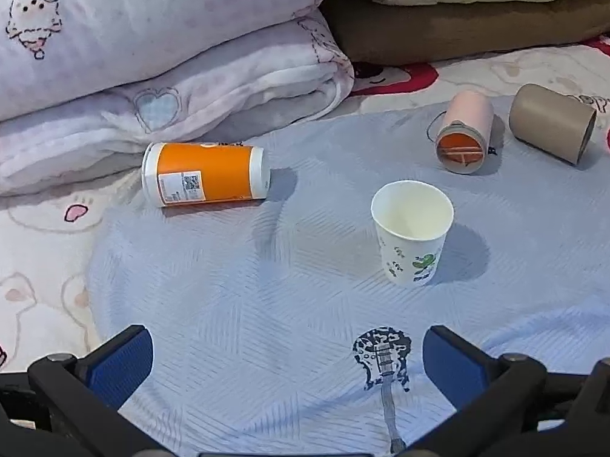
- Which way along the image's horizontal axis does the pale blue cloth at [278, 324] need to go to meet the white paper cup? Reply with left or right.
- right
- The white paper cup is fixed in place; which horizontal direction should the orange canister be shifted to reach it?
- right
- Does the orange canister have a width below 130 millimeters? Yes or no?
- yes
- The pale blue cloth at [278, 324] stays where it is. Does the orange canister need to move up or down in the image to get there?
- down
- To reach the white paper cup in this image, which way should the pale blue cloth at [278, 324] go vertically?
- up
